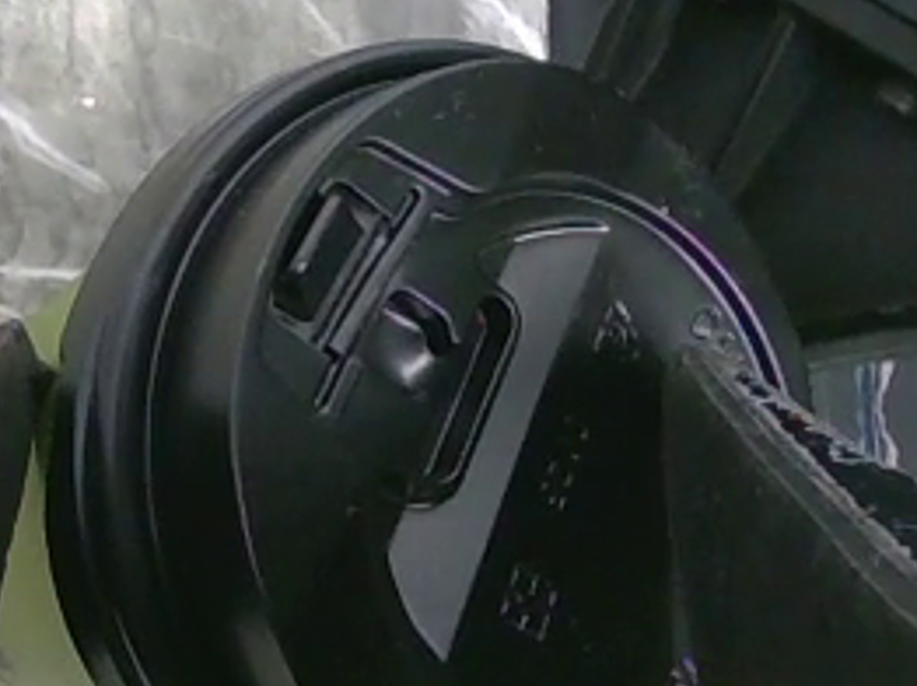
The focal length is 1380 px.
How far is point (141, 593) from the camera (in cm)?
11.4
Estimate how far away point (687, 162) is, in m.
0.15
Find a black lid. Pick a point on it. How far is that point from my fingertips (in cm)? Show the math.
Where the fingertips would meet: at (343, 375), depth ≈ 14.9 cm
Black lid: at (383, 323), depth ≈ 11.9 cm
Forward = object depth − fingertip depth = 11.9 − 14.9 = -3.0 cm
Right of the fingertips ≈ 0.5 cm
Down from the fingertips ≈ -0.8 cm
Total distance = √(forward² + right² + down²) = √((-3.0)² + 0.5² + (-0.8)²) = 3.1 cm
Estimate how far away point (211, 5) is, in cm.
27.0
